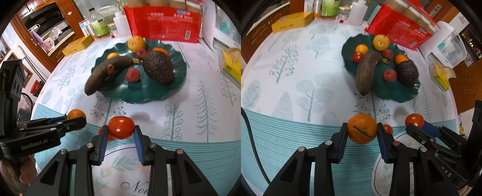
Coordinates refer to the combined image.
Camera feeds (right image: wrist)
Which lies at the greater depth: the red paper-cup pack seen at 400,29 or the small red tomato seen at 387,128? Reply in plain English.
The red paper-cup pack sits farther back.
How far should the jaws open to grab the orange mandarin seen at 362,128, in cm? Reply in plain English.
About 3.7 centimetres.
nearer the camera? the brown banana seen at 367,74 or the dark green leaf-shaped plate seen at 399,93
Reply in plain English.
The brown banana is nearer the lens.
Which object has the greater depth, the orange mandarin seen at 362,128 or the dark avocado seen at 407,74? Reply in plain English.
The dark avocado lies farther out.
